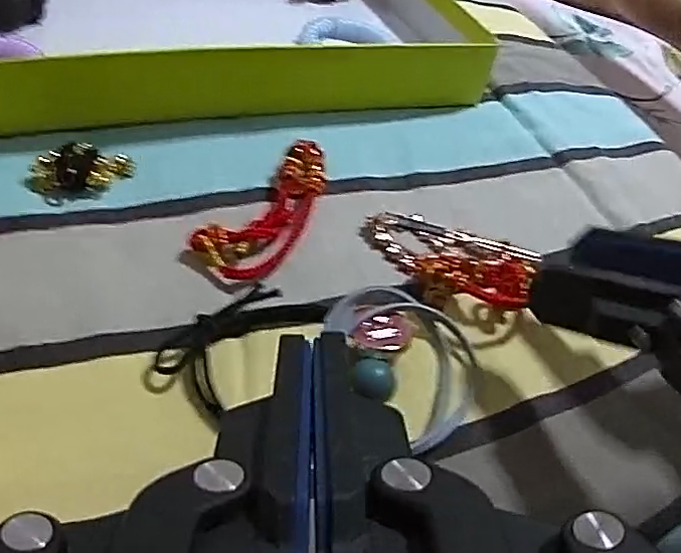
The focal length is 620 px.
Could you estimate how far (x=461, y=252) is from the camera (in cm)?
21.5

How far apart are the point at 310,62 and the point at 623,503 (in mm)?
190

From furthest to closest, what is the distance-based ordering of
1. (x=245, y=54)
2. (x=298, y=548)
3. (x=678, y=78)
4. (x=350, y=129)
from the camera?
1. (x=678, y=78)
2. (x=350, y=129)
3. (x=245, y=54)
4. (x=298, y=548)

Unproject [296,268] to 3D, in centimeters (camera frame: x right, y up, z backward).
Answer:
(-1.4, 0.2, -19.4)

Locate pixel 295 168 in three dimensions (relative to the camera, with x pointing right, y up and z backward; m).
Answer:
(-0.016, 0.037, -0.211)

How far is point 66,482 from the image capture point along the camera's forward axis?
0.132m

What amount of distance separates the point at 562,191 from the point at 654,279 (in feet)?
0.321

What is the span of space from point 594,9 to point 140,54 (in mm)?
566

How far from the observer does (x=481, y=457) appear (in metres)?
0.161

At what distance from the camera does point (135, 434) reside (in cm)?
14.5

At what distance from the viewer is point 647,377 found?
193mm

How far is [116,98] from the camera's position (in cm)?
20.9

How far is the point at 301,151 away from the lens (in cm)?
21.7

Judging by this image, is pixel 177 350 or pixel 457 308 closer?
pixel 177 350

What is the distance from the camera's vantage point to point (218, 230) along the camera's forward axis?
0.612ft

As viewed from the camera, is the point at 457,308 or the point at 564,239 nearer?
the point at 457,308

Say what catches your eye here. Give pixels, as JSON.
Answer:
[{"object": "teal bead", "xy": [375, 380]}]

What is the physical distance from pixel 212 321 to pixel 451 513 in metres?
0.109
